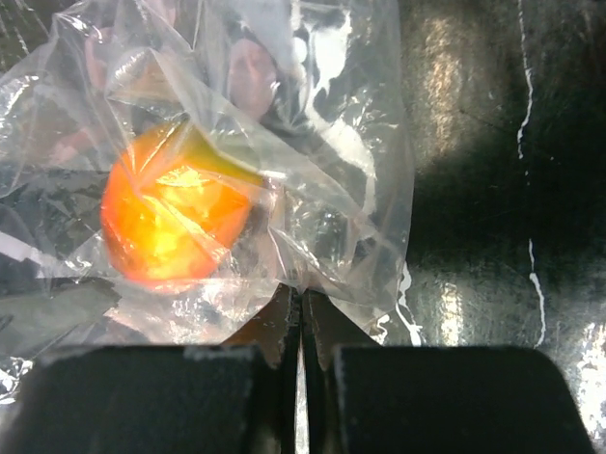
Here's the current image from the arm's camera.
- the depth at pixel (288,196) in mm? A rough figure will do.
- Somewhere near 133 millimeters.
- More than 70 millimeters between the camera and pixel (549,322)? (Y/N)
- Y
- Tell which is farther away: pixel (432,86) or pixel (291,144).
- It would be pixel (291,144).
- What's the depth to pixel (559,221) in mm? A rough figure will do.
- It's about 89 millimeters away.
